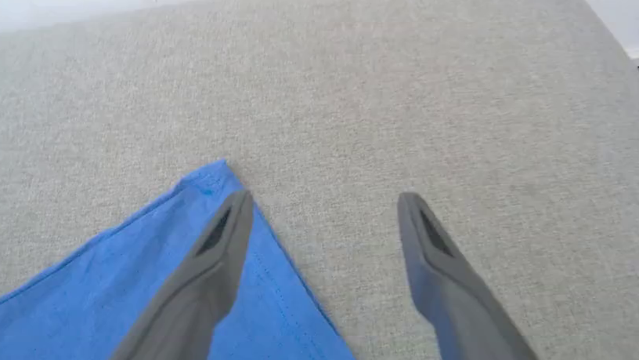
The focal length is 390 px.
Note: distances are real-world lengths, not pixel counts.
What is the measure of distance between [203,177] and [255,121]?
53 mm

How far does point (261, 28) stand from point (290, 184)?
0.16 meters

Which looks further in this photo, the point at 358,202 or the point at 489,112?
the point at 489,112

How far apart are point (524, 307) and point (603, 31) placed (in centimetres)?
25.7

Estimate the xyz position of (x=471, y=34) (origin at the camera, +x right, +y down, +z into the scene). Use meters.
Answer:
(0.123, -0.118, 0.304)

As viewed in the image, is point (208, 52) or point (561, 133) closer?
point (561, 133)

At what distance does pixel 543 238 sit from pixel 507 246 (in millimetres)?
22

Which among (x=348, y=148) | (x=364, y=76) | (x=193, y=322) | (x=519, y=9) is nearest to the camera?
(x=193, y=322)

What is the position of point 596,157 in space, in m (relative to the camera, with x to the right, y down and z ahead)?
(0.180, -0.015, 0.246)

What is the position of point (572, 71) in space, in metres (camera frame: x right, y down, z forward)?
(0.192, -0.082, 0.284)

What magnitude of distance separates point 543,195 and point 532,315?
73 millimetres

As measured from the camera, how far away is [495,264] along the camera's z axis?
8.45 inches

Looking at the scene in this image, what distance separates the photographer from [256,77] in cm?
28.9

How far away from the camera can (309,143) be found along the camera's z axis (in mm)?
255

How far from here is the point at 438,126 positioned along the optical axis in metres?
0.26

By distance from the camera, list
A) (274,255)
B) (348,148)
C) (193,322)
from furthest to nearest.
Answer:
(348,148), (274,255), (193,322)

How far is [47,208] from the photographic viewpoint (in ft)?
0.80

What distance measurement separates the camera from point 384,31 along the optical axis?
309mm

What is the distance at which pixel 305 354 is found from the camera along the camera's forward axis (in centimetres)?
19.9

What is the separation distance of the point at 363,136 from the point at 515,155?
0.324 feet

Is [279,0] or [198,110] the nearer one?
[198,110]

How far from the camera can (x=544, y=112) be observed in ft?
0.87

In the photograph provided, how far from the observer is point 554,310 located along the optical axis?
203 millimetres
